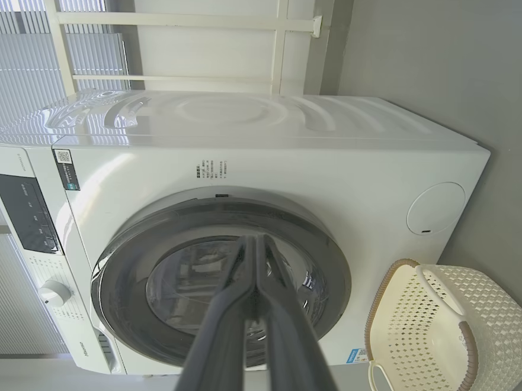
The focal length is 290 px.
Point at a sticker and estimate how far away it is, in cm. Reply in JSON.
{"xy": [63, 158], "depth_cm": 39.7}
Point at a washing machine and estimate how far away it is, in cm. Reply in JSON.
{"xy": [137, 176], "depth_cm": 41.2}
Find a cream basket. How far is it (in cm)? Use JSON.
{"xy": [429, 321], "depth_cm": 58.5}
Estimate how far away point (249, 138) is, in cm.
43.3
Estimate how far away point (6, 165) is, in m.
0.406
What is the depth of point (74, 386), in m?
1.585
